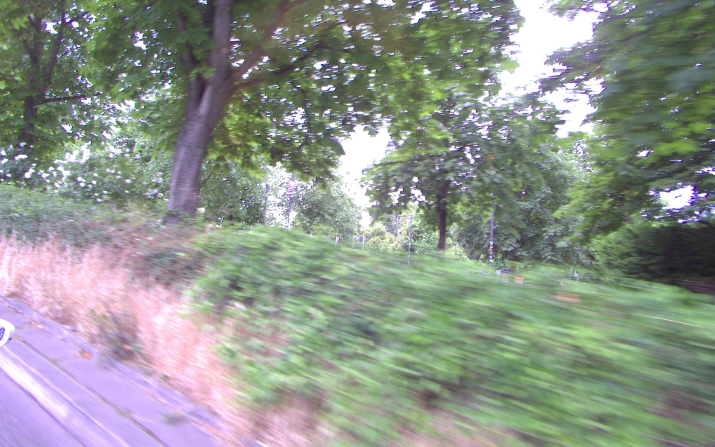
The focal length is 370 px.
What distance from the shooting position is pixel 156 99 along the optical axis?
18.2 ft

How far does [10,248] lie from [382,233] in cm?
5379

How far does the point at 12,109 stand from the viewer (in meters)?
9.40

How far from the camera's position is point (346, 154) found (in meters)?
6.03

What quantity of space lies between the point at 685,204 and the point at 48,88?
14.7 metres

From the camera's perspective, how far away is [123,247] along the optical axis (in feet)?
13.1

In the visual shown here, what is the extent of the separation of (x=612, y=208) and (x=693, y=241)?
2.02m

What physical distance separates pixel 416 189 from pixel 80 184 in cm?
810

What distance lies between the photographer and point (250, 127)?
326 inches

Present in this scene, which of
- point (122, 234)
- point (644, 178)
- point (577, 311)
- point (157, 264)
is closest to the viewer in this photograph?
point (157, 264)

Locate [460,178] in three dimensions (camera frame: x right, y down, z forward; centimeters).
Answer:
(259, -135, 940)

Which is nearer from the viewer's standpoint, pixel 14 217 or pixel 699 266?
pixel 14 217

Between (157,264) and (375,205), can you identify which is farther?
(375,205)

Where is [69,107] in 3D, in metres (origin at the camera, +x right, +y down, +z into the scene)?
(-6.63, -2.77, 8.42)

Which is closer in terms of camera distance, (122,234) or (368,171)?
(122,234)

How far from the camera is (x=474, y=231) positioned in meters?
22.9

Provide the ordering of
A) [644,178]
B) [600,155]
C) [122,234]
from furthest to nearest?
[644,178] > [600,155] > [122,234]

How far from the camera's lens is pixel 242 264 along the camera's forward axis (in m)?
2.85

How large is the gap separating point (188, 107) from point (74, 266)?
2.63 m

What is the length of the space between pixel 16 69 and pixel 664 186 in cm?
1474

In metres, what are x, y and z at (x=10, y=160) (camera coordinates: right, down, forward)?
(-7.71, -1.55, 8.15)

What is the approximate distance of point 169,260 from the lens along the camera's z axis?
343cm

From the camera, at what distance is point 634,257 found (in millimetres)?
12259
